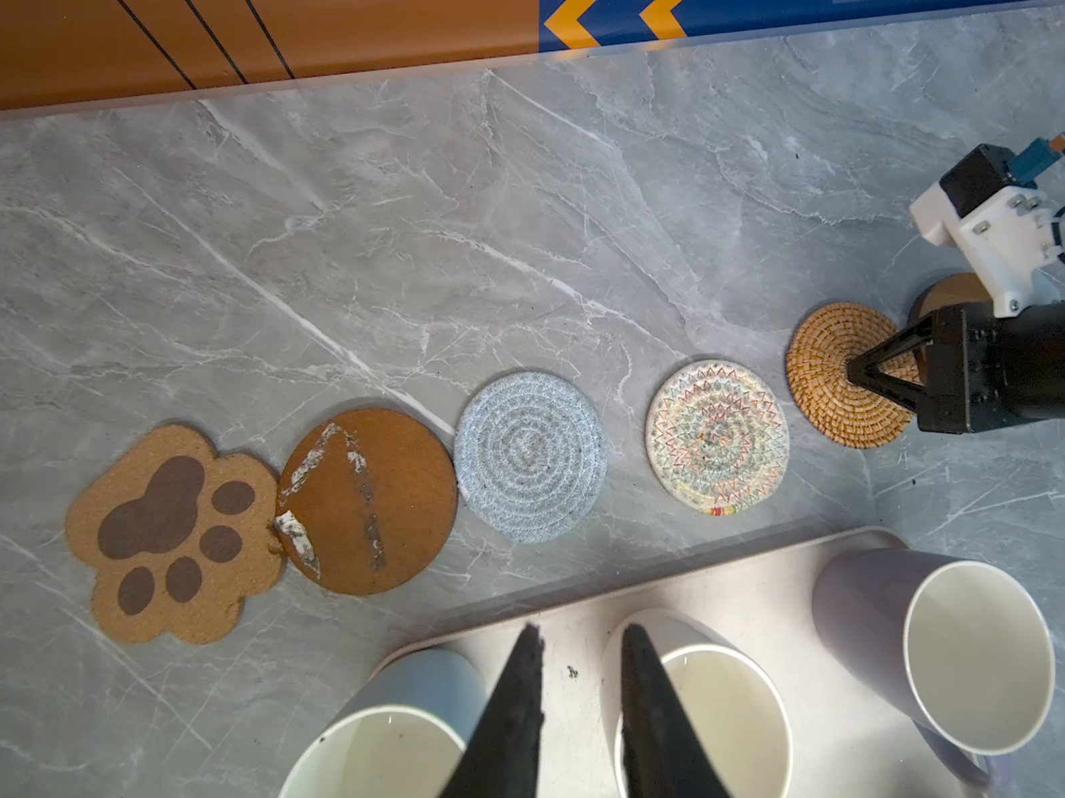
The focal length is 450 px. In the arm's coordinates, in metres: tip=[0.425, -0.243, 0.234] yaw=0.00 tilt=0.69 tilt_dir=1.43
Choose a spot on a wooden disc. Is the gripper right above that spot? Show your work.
Wooden disc: pixel (368, 479)
Going straight down, the gripper lands at: (540, 550)
Gap right in the picture ≈ -0.111 m
Gap up in the picture ≈ 0.043 m
Picture right, in the arm's axes = (cos(yaw), sin(yaw)) = (cos(0.00), sin(0.00)) = (1.000, 0.000)
Picture up, in the arm's axes = (-sin(yaw), cos(yaw)) = (0.000, 1.000)
Move = gap right * picture right + gap up * picture up = -0.111 * (1.000, 0.000) + 0.043 * (0.000, 1.000) = (-0.111, 0.043) m
Goal = tip + move = (0.425, -0.243) + (-0.111, 0.043) = (0.314, -0.200) m
Length of the move = sqrt((-0.111)^2 + 0.043^2) = 0.119 m
Lined up (within 0.02 m)? 0.119 >= 0.02, so no
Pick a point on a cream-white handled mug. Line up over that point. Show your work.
Cream-white handled mug: pixel (929, 625)
Going straight down, the gripper lands at: (540, 550)
Gap right in the picture ≈ 0.263 m
Gap up in the picture ≈ -0.047 m
Picture right, in the arm's axes = (cos(yaw), sin(yaw)) = (cos(0.00), sin(0.00)) = (1.000, 0.000)
Picture up, in the arm's axes = (-sin(yaw), cos(yaw)) = (0.000, 1.000)
Move = gap right * picture right + gap up * picture up = 0.263 * (1.000, 0.000) + (-0.047) * (0.000, 1.000) = (0.263, -0.047) m
Goal = tip + move = (0.425, -0.243) + (0.263, -0.047) = (0.688, -0.290) m
Length of the move = sqrt(0.263^2 + (-0.047)^2) = 0.267 m
Lined up to begin with (within 0.02 m)? 0.267 >= 0.02, so no
